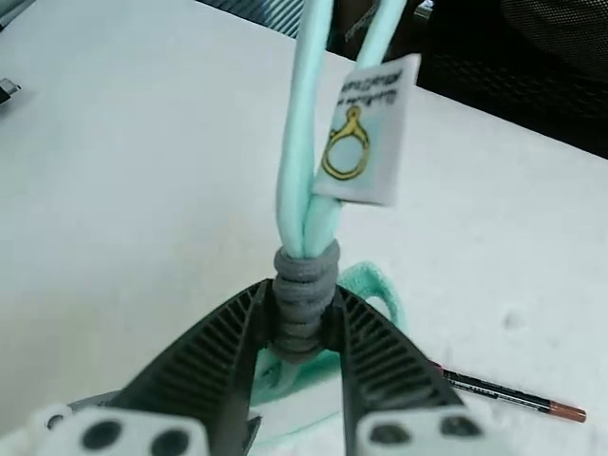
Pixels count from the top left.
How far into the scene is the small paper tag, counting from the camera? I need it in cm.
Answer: Depth: 10.7 cm.
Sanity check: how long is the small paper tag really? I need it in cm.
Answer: Roughly 3.5 cm.
